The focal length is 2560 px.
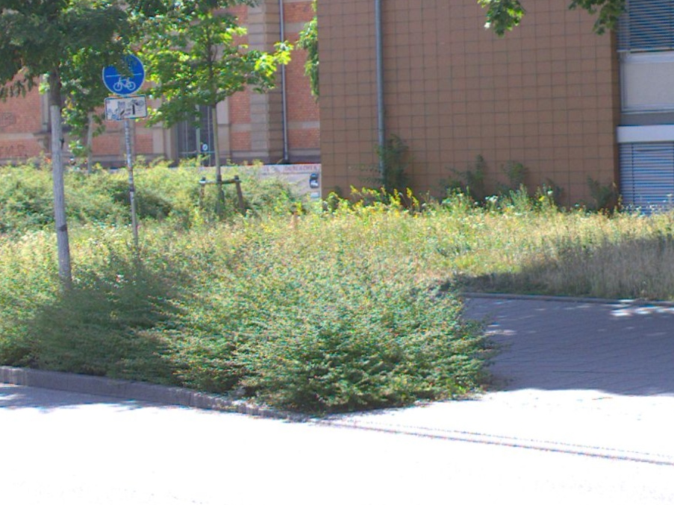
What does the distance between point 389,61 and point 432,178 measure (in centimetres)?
227

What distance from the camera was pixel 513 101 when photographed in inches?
1693

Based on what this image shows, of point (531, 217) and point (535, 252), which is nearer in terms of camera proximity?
point (535, 252)

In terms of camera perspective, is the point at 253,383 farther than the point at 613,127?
No

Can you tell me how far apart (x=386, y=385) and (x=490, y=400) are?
2.63ft

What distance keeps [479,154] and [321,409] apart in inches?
1033

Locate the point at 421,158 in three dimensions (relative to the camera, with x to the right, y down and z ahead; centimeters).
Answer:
(146, -162, 4433)

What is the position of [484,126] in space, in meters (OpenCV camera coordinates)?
(2.52, -2.13, 43.49)

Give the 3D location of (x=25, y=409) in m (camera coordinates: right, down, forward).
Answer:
(-2.25, 1.12, 18.51)

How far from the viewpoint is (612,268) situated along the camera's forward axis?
2685 cm

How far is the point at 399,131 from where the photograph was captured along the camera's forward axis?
44.8 metres

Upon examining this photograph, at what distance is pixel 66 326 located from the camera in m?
20.4

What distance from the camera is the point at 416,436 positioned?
15982mm

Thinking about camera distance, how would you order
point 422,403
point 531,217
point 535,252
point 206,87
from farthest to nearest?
point 206,87
point 531,217
point 535,252
point 422,403

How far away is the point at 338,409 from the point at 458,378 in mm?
925

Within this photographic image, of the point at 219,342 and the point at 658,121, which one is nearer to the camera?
the point at 219,342

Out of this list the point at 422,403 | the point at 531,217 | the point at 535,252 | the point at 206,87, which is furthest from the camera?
the point at 206,87

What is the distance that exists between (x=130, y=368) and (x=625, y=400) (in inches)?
169

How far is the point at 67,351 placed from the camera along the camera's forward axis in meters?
21.0

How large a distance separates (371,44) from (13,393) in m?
25.6

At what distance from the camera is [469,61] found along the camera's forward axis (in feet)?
143

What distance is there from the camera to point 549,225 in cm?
3475

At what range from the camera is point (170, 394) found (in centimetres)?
1891
